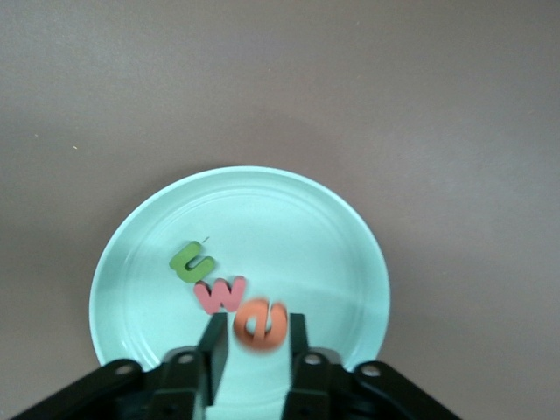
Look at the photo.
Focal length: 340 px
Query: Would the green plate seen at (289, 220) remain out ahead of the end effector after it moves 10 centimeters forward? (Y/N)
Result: N
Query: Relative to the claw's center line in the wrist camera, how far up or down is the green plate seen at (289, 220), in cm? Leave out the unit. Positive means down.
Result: -4.5
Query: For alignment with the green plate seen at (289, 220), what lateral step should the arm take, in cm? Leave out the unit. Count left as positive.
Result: -1.6
